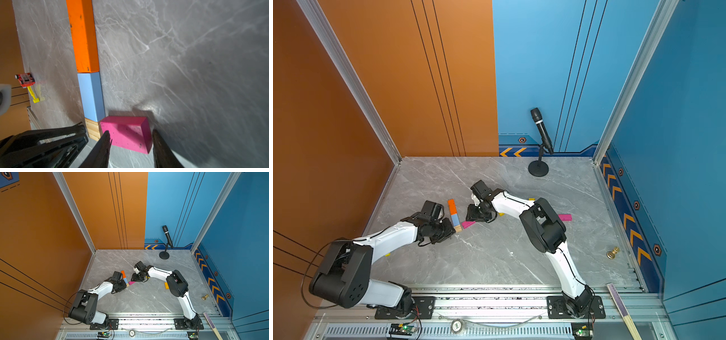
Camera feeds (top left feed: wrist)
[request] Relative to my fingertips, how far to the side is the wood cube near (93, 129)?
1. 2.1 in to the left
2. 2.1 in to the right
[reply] 1
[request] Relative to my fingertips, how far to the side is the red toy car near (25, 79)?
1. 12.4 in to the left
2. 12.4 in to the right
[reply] 1
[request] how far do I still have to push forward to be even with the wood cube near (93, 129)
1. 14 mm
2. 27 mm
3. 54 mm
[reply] 2
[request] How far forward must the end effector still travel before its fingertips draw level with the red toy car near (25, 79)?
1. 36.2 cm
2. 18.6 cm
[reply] 2
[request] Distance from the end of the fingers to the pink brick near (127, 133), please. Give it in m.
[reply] 0.005 m
